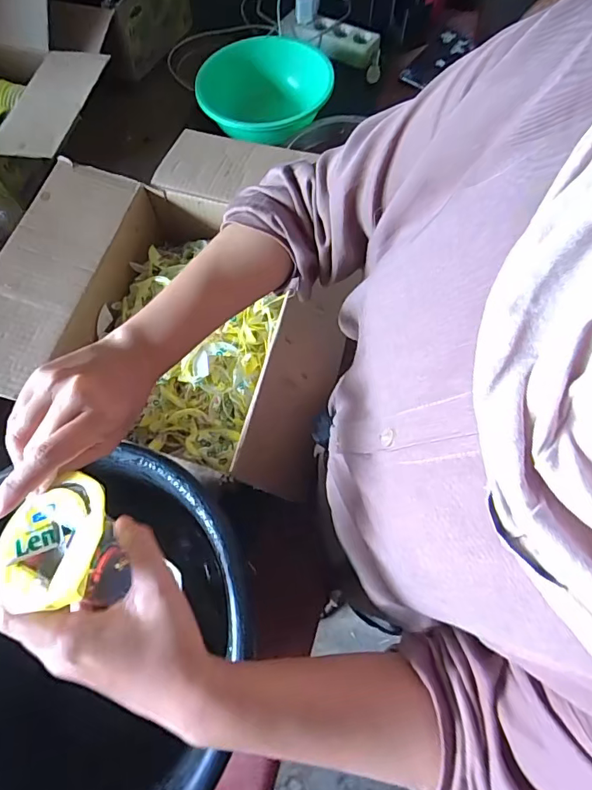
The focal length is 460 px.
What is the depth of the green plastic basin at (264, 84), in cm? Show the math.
Opposite edges: (194, 89), (333, 89)
Physical size ≈ 24.5 cm
Size in pixels = 333 - 194 = 139 px
Distance = focal length × physical size / size in pixels = 460 × 24.5 / 139 = 81.1 cm
